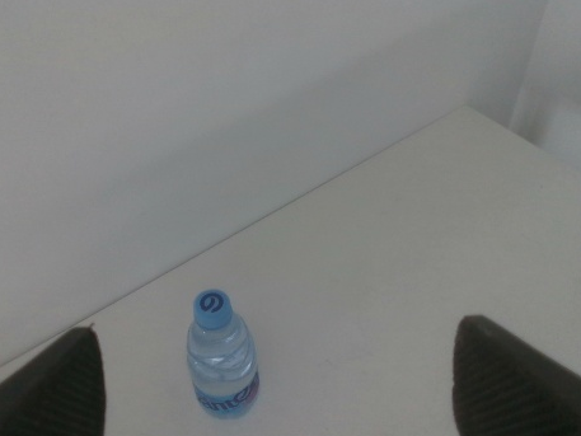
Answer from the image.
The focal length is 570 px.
Am I right that point (526, 123) is closer to the camera than point (296, 74), or not?
A. No B. Yes
Answer: A. No
Camera-wise, point (495, 143) or point (102, 228), which is closer?
A. point (495, 143) B. point (102, 228)
Answer: B. point (102, 228)
What depth does the camera see point (167, 245) at?
A. 15 in B. 50 in C. 94 in D. 27 in
Answer: D. 27 in
How far is point (296, 74) located from point (178, 392)?
A. 15 in B. 9 in
Answer: A. 15 in
Could you estimate how far point (178, 392) is from the camera?
A. 12 in B. 17 in C. 25 in D. 8 in
Answer: C. 25 in
Tell me the distance from the camera to point (464, 237).
A. 30 in B. 57 in
Answer: A. 30 in
Give an estimate of the distance between point (495, 143) and point (167, 245).
A. 20 in B. 10 in C. 5 in D. 40 in
Answer: A. 20 in
